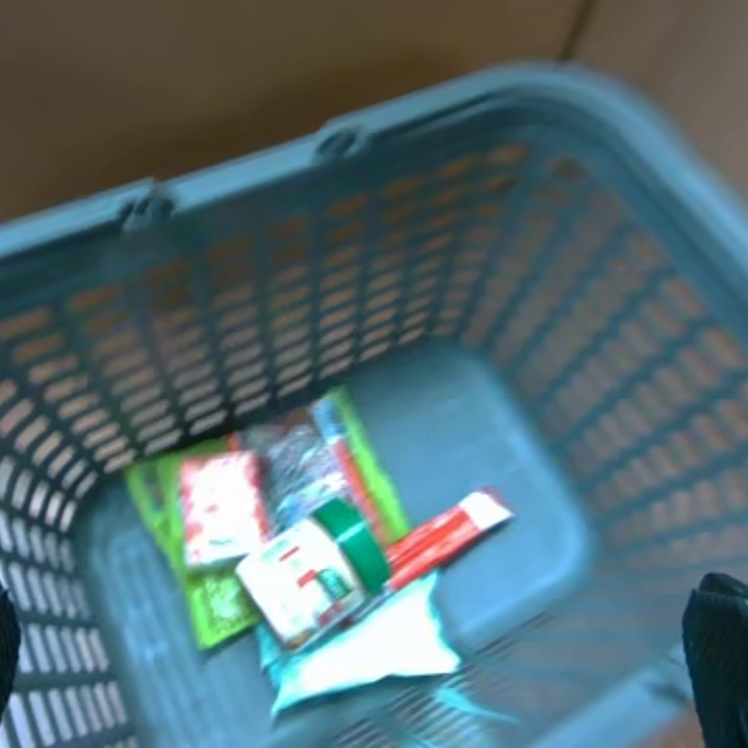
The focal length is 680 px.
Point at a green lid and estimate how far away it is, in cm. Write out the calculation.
Location: (337, 516)
Edges: (327, 503), (385, 581)
Size in pixels = sqrt((385 - 327)^2 + (581 - 503)^2) = 97 px
Real size: about 6.2 cm
Distance from the camera = focal length * real size / size in pixels = 680 * 6.2 / 97 = 43.5 cm
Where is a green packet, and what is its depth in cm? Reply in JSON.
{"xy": [221, 611], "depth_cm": 45.8}
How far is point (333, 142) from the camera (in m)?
0.346
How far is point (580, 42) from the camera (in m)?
0.544
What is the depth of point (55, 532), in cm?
44.4
